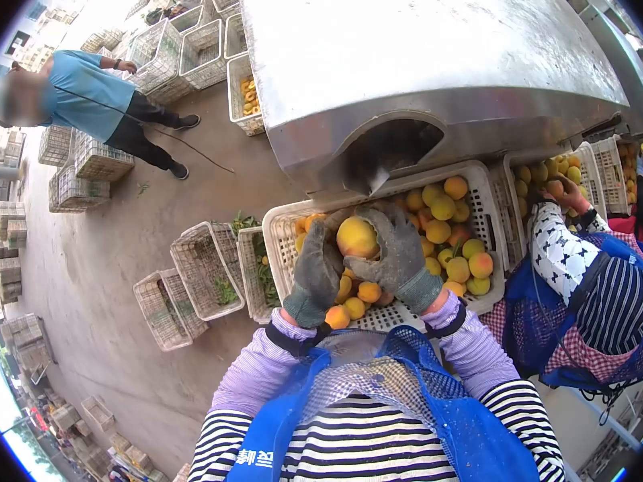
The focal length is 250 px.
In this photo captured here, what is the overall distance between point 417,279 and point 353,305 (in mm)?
384

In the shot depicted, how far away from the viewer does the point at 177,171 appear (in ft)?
5.00

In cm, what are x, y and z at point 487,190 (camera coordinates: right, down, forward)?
(38.7, -11.8, 47.2)

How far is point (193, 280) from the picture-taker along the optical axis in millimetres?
1442

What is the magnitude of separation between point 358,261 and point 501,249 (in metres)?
0.41

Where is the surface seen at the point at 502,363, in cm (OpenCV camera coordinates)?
(27.3, 18.7, 26.2)

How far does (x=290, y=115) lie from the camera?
201 millimetres

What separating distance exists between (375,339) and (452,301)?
17.2 cm

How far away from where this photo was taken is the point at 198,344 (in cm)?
163.2

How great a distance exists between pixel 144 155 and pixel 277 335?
1.63 metres

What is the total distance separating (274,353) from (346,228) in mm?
205

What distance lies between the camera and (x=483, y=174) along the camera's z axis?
46.8 cm

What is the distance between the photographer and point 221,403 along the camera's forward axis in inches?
11.09

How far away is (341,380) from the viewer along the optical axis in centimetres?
23.3

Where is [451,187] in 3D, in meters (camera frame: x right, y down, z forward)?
(0.338, -0.139, 0.569)

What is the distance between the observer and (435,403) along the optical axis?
0.21 meters

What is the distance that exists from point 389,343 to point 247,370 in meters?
0.24

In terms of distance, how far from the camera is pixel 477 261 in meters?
0.50
